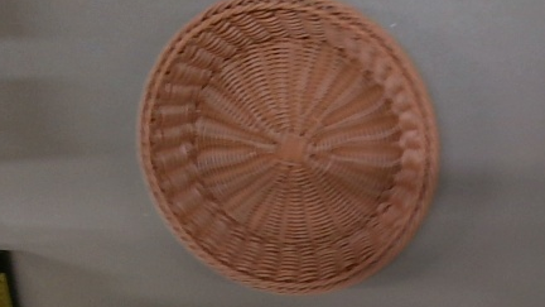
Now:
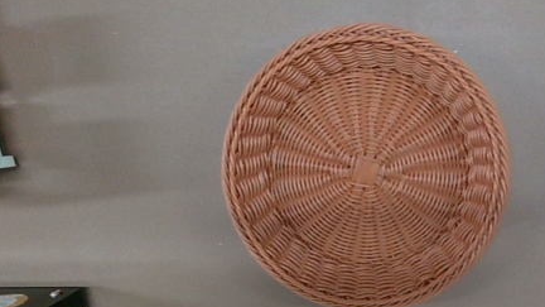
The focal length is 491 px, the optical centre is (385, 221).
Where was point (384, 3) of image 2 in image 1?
out of view
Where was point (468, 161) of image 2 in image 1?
[400, 143]
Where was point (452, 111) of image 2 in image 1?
[384, 90]
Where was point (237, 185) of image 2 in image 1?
[154, 156]
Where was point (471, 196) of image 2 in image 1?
[401, 181]
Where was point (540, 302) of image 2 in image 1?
[474, 295]
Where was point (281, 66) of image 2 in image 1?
[198, 31]
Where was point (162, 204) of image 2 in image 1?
[85, 170]
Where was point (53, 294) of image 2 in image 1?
out of view
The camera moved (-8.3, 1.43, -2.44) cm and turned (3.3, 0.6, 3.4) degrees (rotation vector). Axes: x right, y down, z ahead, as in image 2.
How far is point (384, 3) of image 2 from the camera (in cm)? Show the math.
In image 1: out of view, so can't triangulate
Estimated depth: about 51.4 cm
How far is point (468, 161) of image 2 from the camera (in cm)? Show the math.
In image 1: (400, 143)
Lens distortion: small
Without the rotation = (400, 143) rotated by (-3.3, -0.6, -3.4) degrees = (391, 171)
Parallax in x = 391 - 468 = -77 px
Pixels from centre = 391 - 385 = 6 px
Depth = (focal length * move right - pixels from centre * move ahead) / parallax = (491 * (-8.3) - 6 * (-2.44)) / (-77) = (-4075.3 - (-14.64)) / (-77) = -4060.66 / (-77) = 52.7 cm
